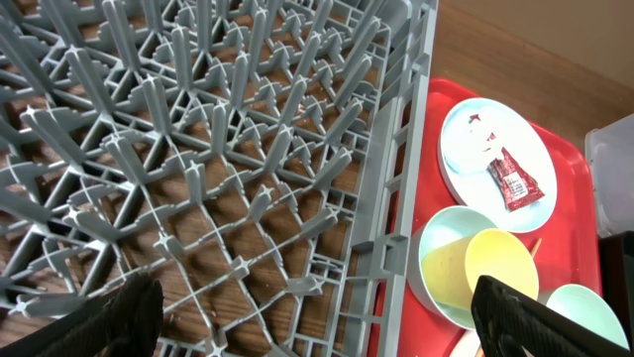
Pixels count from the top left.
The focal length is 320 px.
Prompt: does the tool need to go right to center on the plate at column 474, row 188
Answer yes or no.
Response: yes

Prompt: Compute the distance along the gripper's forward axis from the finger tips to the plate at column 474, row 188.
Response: The plate at column 474, row 188 is 28.6 centimetres ahead.

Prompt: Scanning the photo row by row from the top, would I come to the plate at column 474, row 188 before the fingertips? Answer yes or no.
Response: Yes.

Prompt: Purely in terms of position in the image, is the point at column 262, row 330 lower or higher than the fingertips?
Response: In the image, the point at column 262, row 330 appears lower than the fingertips.

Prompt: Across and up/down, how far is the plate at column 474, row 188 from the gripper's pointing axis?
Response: The gripper should go 19.6 centimetres right and 11.5 centimetres down.

